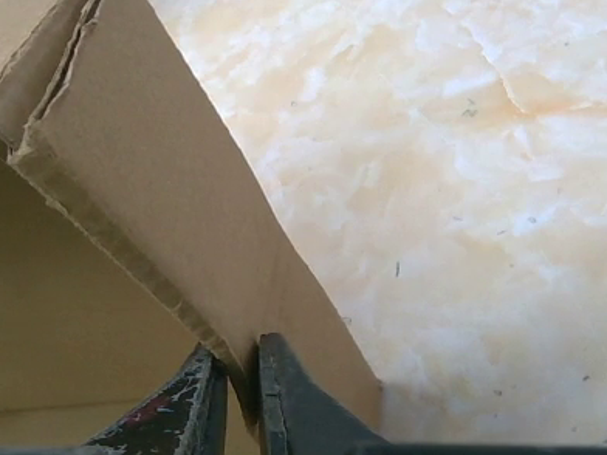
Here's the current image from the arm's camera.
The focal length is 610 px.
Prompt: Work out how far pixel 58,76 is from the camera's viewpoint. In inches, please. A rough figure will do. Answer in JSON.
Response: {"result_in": 4}

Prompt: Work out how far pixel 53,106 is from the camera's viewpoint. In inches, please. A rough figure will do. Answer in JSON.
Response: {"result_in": 4}

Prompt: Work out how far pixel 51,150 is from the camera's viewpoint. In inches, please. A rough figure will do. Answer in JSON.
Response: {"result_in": 3}

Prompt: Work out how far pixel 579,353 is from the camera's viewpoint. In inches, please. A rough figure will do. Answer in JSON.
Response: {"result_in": 8}

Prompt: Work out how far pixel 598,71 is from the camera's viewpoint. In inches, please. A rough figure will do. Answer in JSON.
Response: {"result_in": 11}

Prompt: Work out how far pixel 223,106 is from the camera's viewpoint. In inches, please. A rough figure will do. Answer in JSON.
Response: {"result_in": 15}

